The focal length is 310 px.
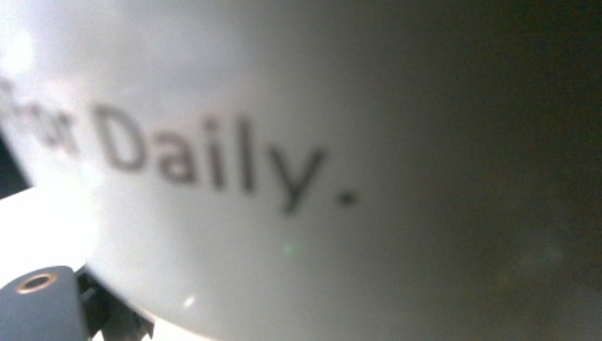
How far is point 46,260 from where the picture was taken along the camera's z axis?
0.31 m

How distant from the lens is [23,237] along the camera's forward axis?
1.102 ft

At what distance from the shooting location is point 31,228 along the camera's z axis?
35.1 centimetres
